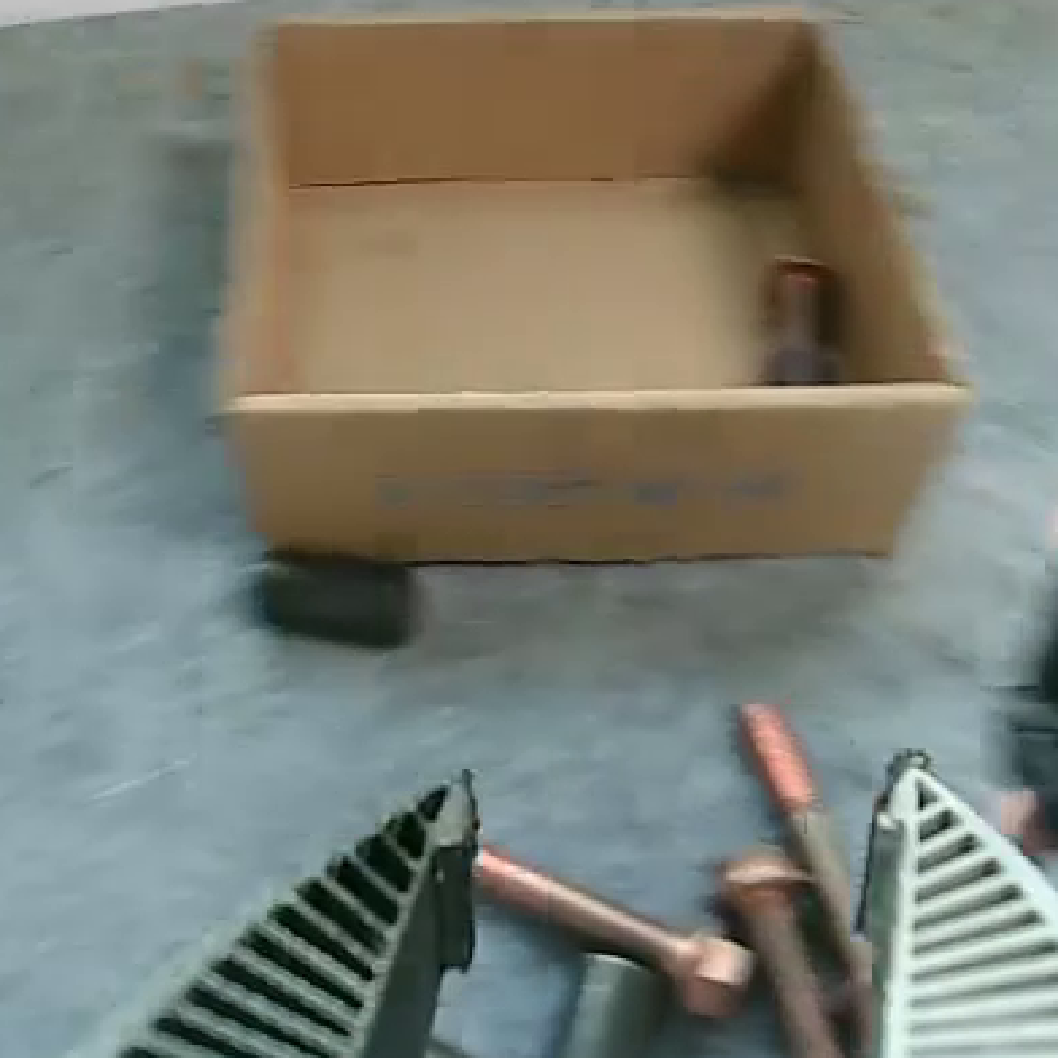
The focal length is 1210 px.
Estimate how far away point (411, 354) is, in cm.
32.0
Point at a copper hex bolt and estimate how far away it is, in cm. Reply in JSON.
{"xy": [705, 967], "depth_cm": 21.5}
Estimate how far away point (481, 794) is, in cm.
24.8
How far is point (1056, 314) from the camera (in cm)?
32.5
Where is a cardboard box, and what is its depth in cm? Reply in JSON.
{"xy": [514, 225], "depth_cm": 35.0}
